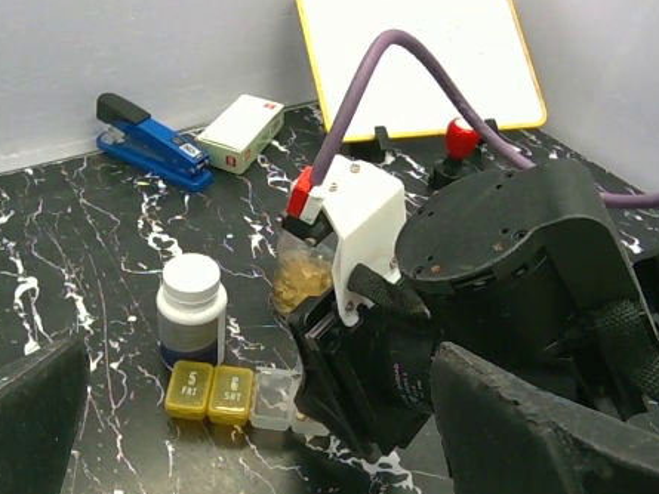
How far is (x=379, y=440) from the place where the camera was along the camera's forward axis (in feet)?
1.019

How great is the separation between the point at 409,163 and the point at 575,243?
516 millimetres

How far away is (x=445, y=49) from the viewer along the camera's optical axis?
2.468 feet

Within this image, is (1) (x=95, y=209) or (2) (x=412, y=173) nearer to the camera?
(1) (x=95, y=209)

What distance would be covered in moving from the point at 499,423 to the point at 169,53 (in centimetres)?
65.3

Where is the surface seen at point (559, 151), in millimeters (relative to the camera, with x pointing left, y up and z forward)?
(-287, 119, 774)

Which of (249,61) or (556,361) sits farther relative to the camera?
(249,61)

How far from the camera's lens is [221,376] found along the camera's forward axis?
401mm

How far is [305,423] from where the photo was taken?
0.394 meters

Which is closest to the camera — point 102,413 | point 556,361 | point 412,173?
point 556,361

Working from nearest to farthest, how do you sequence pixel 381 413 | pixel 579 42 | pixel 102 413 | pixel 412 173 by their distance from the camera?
pixel 381 413 < pixel 102 413 < pixel 412 173 < pixel 579 42

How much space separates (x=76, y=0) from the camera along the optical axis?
1.880ft

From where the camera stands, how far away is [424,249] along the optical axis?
0.713 feet

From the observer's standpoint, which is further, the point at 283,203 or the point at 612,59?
the point at 612,59

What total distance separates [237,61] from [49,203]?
11.90 inches

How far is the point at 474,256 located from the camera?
200mm

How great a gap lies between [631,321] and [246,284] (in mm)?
350

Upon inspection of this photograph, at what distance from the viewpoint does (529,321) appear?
20.8 cm

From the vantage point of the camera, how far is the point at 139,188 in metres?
0.596

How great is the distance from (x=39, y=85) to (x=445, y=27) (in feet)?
1.611

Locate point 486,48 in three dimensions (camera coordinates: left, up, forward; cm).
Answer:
(-19.6, 25.0, 77.4)

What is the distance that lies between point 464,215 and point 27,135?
559 mm

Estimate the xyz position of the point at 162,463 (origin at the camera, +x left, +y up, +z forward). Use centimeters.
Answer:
(11.1, -14.4, 36.8)
